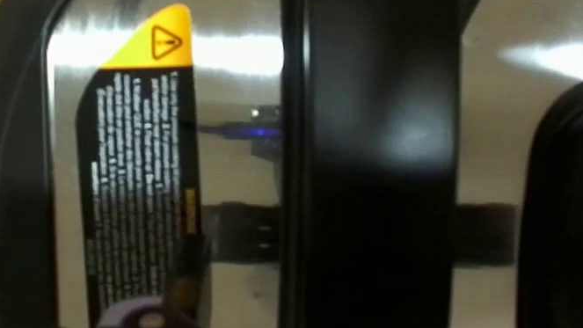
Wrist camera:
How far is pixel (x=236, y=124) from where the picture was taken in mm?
169
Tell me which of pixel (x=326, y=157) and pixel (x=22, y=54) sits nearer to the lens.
pixel (x=326, y=157)
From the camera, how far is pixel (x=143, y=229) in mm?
174
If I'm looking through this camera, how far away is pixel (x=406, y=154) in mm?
134
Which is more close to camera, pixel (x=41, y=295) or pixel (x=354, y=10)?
pixel (x=354, y=10)
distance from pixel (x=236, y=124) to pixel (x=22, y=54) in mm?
61
